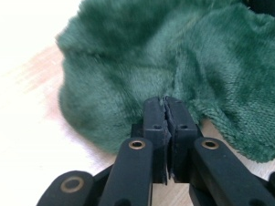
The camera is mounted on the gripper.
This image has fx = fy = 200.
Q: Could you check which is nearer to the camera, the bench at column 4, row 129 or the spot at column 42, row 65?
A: The bench at column 4, row 129
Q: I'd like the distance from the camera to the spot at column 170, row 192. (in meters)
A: Around 0.129 meters
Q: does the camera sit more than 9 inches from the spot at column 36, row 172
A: No
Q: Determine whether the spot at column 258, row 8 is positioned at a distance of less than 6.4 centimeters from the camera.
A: No
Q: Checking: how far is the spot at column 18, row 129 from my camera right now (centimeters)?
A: Around 13.0 centimeters
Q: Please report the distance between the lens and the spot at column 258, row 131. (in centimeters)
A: Around 9.3 centimeters
